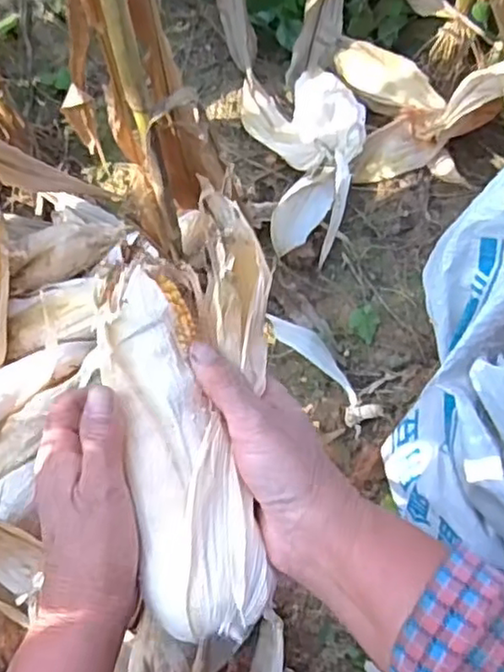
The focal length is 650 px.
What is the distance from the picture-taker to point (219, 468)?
336mm

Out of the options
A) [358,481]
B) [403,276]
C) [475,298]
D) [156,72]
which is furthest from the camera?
[403,276]

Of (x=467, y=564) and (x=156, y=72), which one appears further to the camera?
(x=156, y=72)

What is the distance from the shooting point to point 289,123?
3.184ft

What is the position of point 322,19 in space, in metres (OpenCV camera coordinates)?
(0.107, -0.484, 1.000)

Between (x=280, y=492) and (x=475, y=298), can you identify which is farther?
(x=475, y=298)

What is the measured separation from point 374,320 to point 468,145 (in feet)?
1.247

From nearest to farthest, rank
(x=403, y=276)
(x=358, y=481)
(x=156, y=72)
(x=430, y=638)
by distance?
(x=430, y=638), (x=156, y=72), (x=358, y=481), (x=403, y=276)

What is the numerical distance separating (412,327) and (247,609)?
566mm

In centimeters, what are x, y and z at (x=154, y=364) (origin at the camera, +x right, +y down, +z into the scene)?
(-5.0, 1.5, 33.6)

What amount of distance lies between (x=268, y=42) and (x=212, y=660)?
0.916m

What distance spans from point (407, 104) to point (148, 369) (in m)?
0.773

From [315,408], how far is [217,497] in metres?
0.493

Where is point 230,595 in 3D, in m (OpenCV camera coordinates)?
(-0.011, 0.130, 0.326)

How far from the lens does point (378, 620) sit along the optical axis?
0.301 meters

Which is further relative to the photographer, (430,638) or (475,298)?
(475,298)

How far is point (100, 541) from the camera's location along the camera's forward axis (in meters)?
0.311

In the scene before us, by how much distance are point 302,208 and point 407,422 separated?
1.031 ft

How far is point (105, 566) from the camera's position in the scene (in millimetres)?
311

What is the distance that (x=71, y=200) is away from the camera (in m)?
0.942

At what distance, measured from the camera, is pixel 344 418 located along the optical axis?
2.647ft

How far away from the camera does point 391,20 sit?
3.631 feet

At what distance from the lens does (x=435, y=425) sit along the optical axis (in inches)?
28.69
